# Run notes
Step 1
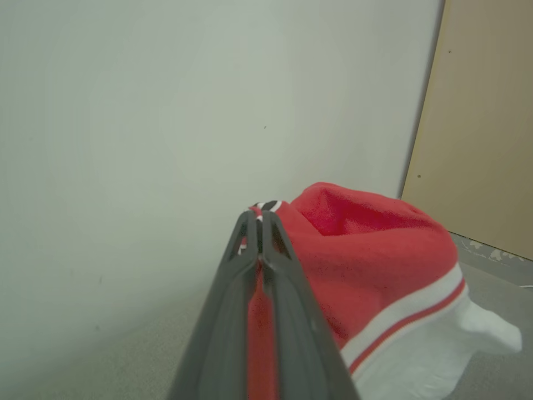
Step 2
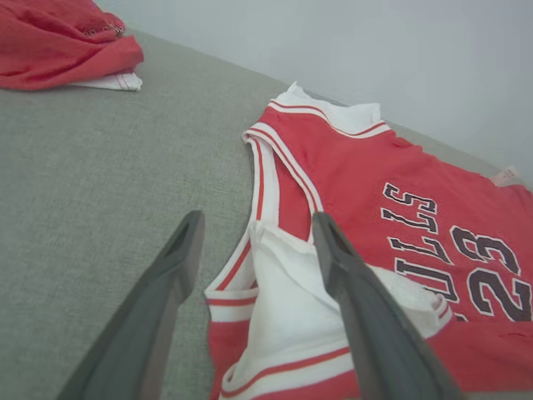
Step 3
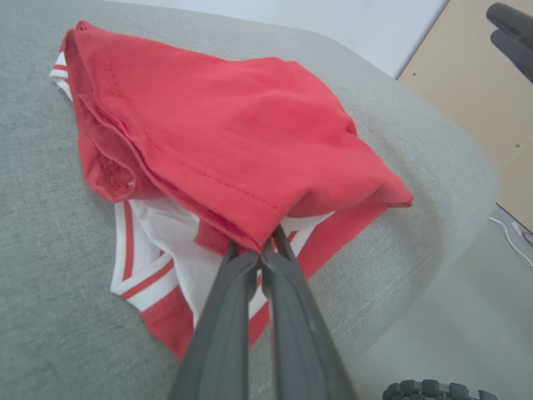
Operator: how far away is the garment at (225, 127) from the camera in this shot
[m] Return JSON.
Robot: {"answer_m": 0.161}
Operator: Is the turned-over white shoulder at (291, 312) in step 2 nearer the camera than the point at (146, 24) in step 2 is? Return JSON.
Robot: {"answer": true}
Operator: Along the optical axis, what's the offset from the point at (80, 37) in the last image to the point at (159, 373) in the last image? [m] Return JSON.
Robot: {"answer_m": -0.051}
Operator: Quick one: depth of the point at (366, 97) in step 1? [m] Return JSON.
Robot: {"answer_m": 0.885}
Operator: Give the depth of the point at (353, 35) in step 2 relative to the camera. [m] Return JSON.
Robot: {"answer_m": 0.576}
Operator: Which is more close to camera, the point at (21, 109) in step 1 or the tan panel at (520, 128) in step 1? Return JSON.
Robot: {"answer": "point at (21, 109) in step 1"}
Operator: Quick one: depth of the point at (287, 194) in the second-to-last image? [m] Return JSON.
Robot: {"answer_m": 0.216}
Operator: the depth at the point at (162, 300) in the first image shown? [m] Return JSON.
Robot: {"answer_m": 0.526}
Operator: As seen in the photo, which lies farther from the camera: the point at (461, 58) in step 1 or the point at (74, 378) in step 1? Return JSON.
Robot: {"answer": "point at (461, 58) in step 1"}
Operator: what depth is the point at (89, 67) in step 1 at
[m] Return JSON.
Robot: {"answer_m": 0.347}
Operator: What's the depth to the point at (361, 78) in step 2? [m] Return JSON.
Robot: {"answer_m": 0.634}
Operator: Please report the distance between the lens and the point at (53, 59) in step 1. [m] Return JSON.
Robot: {"answer_m": 0.317}
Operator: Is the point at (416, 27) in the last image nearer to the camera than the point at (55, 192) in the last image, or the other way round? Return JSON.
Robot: {"answer": "point at (55, 192) in the last image"}
